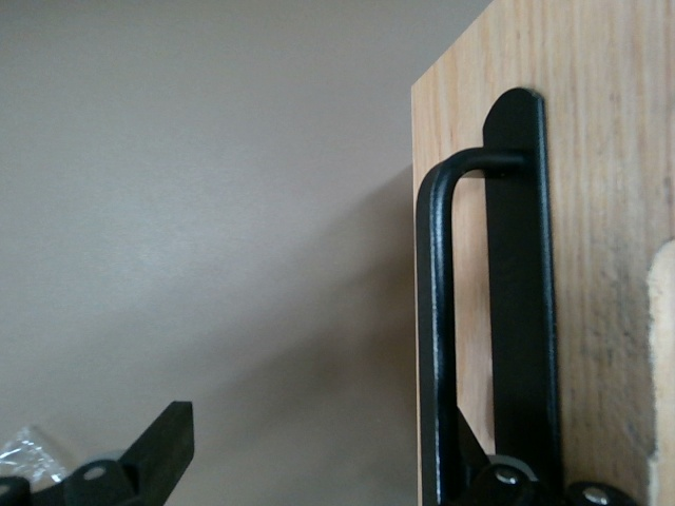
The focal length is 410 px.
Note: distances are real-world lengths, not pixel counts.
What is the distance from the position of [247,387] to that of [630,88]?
32.5cm

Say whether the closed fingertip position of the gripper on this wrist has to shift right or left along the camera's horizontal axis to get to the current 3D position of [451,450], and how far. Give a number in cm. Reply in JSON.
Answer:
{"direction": "right", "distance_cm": 4.2}

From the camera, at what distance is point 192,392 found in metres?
0.335

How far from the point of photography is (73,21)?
32.0cm

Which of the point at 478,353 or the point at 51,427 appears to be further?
the point at 51,427

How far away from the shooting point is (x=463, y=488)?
109 mm

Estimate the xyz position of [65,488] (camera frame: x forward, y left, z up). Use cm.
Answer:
(9.8, 6.6, -5.5)

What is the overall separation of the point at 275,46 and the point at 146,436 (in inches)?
13.11

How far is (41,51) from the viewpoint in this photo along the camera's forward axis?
1.032 feet

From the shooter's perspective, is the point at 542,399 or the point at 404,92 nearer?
the point at 542,399

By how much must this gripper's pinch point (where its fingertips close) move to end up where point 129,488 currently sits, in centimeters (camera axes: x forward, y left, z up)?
(-6.5, 3.9, -0.4)

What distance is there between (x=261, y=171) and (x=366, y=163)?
9.5 cm

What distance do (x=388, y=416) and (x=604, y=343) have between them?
29.5cm

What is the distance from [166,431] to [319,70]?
326 mm

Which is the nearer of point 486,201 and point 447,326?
point 447,326

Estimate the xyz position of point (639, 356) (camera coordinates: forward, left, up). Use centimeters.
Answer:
(9.6, -7.1, -2.3)

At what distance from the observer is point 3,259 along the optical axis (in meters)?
0.307

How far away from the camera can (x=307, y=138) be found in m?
0.360

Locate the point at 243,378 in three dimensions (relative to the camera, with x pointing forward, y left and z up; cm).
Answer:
(34.4, 8.2, -10.1)

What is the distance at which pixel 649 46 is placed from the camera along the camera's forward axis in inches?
3.72

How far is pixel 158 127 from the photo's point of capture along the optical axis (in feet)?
1.092

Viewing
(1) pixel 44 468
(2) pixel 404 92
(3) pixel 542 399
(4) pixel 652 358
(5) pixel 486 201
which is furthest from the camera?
(2) pixel 404 92

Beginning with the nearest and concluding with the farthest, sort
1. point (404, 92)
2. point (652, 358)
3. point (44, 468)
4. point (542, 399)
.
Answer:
1. point (652, 358)
2. point (542, 399)
3. point (44, 468)
4. point (404, 92)

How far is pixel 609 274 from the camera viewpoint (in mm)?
103

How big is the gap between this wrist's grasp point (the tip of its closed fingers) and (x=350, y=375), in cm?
20.9

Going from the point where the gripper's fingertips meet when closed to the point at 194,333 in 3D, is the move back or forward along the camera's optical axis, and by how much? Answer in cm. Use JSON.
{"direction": "forward", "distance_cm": 17.3}

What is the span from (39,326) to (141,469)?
266mm
